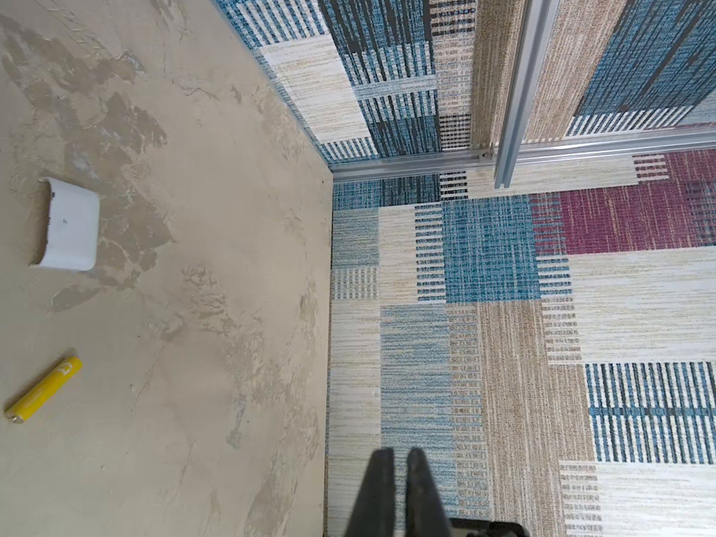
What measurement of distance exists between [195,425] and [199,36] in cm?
38.3

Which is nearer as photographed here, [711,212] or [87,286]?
[87,286]

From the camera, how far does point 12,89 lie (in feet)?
0.81

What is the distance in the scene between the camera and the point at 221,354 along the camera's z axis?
0.44m

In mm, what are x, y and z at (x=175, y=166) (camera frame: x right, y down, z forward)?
(-174, -93, 379)

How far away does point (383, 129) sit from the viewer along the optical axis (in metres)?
0.75

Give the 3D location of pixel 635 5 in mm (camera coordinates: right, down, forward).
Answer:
(365, -323, 440)

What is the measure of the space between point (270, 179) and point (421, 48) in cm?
29.3

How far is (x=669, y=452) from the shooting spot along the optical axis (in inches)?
24.00

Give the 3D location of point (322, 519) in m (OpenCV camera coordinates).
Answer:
(-0.062, 0.437, 0.719)

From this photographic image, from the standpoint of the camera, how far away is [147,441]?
337 millimetres

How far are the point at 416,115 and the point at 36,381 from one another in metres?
0.64

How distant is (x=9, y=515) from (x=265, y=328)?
0.30 metres

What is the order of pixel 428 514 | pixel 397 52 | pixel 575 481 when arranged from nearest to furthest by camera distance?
pixel 428 514 < pixel 397 52 < pixel 575 481

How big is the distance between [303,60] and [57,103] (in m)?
0.39

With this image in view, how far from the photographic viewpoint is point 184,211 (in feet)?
1.27

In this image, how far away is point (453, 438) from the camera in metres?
0.72

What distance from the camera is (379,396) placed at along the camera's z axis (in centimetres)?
77.1

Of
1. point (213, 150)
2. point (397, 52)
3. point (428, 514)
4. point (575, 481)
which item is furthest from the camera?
point (575, 481)

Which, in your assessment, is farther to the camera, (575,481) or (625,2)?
(575,481)

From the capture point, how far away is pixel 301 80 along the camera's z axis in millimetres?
621

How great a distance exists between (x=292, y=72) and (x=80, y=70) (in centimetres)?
36.6
